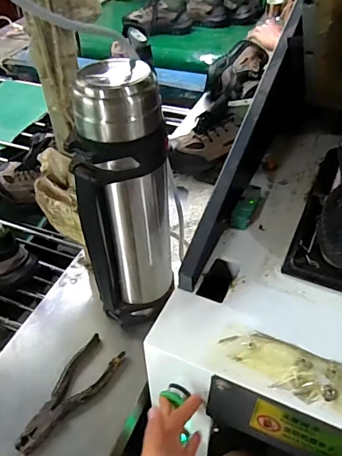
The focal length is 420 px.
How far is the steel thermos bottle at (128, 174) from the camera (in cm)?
58.8
